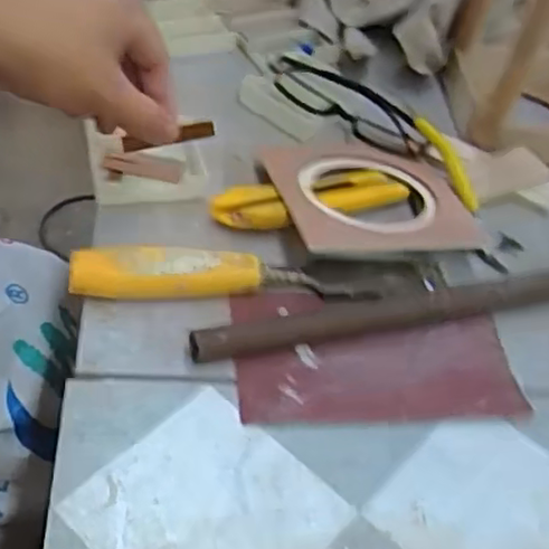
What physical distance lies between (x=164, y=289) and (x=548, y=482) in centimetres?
23.9

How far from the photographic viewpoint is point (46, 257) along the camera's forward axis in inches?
36.87

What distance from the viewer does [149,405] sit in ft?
1.28

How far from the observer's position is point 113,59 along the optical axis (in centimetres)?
39.9

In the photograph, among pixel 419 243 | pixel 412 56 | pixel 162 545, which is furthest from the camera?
pixel 412 56

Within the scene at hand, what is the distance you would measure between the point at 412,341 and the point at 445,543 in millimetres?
126

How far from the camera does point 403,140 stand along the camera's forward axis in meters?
0.58

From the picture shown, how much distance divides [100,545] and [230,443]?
0.281 feet

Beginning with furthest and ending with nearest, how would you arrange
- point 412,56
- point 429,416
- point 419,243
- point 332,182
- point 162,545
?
1. point 412,56
2. point 332,182
3. point 419,243
4. point 429,416
5. point 162,545

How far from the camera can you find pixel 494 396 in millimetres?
426

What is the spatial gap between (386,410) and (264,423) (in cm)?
7.0

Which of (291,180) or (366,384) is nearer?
(366,384)

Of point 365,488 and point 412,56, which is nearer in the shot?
point 365,488

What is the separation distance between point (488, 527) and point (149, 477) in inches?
6.80

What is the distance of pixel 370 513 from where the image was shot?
0.37m

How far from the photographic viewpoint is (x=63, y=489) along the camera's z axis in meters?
0.35

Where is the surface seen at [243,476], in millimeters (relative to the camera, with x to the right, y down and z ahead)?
(-16, 104, 370)

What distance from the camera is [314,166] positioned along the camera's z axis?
0.53 meters

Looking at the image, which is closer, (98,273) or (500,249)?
(98,273)

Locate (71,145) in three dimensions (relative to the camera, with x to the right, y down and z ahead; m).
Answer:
(-0.476, -0.300, 1.702)

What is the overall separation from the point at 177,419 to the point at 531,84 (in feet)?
1.56

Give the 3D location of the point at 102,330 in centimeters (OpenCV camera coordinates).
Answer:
(-10.1, 3.3, 42.3)

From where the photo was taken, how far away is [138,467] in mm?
364
